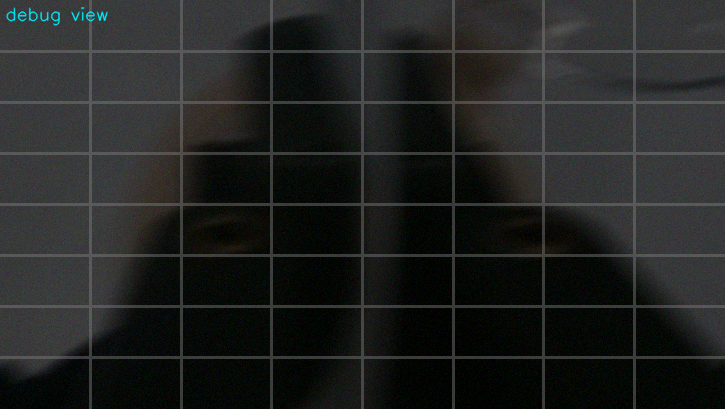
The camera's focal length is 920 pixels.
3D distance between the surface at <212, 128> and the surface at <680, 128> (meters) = 0.210
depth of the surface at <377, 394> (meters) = 0.091
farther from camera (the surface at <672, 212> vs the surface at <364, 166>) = surface at <672, 212>
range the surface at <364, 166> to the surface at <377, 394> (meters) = 0.022
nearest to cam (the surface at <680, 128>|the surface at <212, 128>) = surface at <212, 128>
